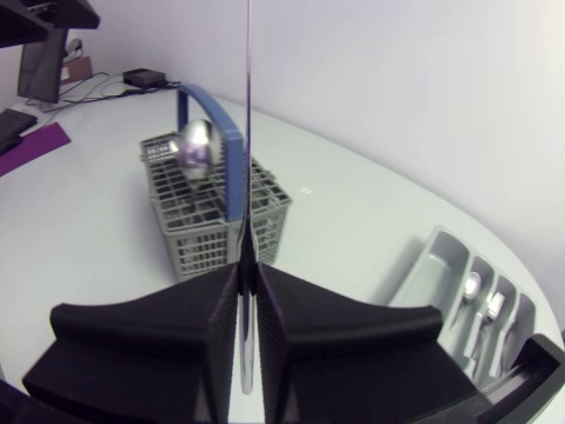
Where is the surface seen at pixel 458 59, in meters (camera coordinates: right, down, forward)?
(0.421, -0.337, 0.444)

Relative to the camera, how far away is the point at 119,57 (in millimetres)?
1244

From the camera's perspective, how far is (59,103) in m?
0.80

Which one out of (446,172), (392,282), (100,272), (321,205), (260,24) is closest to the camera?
(100,272)

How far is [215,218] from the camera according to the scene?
27.2cm

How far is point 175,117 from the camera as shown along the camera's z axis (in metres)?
0.74

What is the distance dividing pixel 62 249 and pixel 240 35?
807 millimetres

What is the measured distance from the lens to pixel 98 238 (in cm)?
35.5

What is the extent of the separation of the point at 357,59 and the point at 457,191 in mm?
429

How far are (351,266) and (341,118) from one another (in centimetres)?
46.4

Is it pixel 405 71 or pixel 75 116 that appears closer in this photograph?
pixel 405 71

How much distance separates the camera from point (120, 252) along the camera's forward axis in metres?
0.35

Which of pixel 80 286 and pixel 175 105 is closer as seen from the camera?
pixel 80 286

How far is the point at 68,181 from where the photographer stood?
0.44 metres

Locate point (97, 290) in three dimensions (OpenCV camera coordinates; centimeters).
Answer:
(-24.7, 11.2, 28.9)

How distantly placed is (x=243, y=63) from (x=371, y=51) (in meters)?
0.44

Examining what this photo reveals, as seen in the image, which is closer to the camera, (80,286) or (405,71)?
(80,286)

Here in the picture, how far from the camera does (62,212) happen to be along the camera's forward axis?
1.230 feet

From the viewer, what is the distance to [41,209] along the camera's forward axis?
36.6 cm

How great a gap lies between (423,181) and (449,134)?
0.488 feet

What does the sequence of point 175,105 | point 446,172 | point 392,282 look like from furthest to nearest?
point 175,105, point 446,172, point 392,282

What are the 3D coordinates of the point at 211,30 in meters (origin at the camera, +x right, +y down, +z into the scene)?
(-0.244, -0.668, 0.793)

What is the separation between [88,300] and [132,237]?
130 mm
